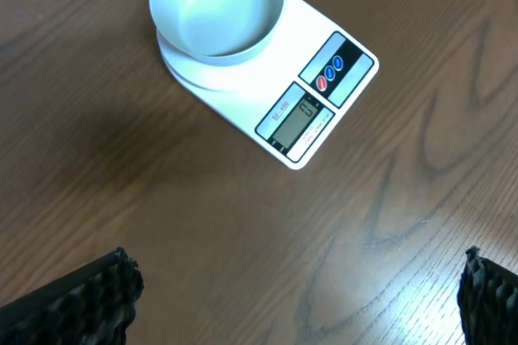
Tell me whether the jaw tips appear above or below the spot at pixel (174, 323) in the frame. above
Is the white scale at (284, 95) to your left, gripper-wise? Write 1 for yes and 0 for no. 1
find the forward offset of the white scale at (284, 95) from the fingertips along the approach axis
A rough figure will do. about 27 centimetres
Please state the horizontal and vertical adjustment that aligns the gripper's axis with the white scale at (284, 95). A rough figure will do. left 2 centimetres, down 3 centimetres
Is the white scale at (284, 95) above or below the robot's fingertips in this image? above
